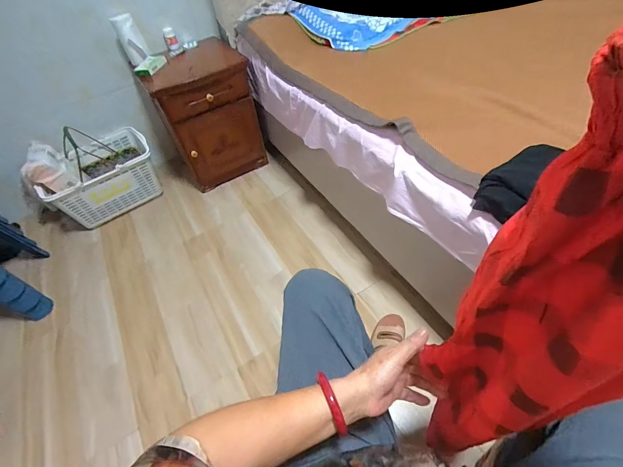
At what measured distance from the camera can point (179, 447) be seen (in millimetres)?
315

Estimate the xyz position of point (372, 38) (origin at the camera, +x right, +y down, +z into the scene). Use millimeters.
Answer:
(231, -738, 1190)

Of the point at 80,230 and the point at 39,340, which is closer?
the point at 39,340

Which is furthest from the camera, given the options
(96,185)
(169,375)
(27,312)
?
(96,185)

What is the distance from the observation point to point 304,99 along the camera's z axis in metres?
0.977

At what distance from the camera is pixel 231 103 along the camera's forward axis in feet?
4.021

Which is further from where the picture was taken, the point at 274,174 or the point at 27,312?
the point at 274,174

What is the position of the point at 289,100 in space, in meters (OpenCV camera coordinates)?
(-0.071, -0.439, 1.041)

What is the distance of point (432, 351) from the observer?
0.384m

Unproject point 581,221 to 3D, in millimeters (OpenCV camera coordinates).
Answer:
(144, -6, 168)

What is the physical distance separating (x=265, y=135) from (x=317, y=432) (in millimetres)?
1234

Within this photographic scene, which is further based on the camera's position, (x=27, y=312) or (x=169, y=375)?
(x=27, y=312)

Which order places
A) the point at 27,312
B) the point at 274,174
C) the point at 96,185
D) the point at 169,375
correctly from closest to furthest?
the point at 169,375, the point at 27,312, the point at 96,185, the point at 274,174

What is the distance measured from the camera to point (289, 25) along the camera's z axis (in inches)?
46.58

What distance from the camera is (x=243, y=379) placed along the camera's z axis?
36.83 inches

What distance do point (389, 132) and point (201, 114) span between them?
75.2cm

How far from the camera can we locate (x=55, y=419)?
2.842ft

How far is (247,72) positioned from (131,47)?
41.8 cm

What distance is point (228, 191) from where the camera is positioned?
4.656 ft

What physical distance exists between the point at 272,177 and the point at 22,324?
40.68 inches

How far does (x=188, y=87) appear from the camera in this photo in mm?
1083

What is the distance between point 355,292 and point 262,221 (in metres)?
0.481

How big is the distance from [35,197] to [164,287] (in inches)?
22.17
